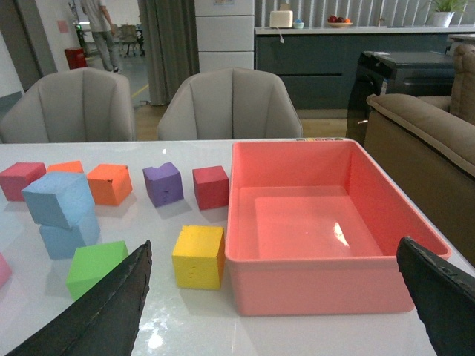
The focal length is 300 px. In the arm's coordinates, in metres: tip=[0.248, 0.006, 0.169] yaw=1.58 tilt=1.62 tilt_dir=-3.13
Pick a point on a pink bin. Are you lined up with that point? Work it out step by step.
Pink bin: at (320, 278)
Spot straight below the gripper: below the picture
Offset right in the picture ≈ 0.076 m
Offset up in the picture ≈ 0.159 m
Picture right, in the arm's axes = (cos(yaw), sin(yaw)) = (cos(1.58), sin(1.58)) = (-0.009, 1.000)
Picture up, in the arm's axes = (-sin(yaw), cos(yaw)) = (-1.000, -0.009)
Move = offset right × picture right + offset up × picture up = 0.076 × (-0.009, 1.000) + 0.159 × (-1.000, -0.009) = (-0.160, 0.075) m
Target = tip + move = (0.248, 0.006) + (-0.160, 0.075) = (0.088, 0.081) m
Distance to move = √((-0.160)² + 0.075²) = 0.177 m
Lined up (within 0.02 m)? 0.177 ≥ 0.02, so no
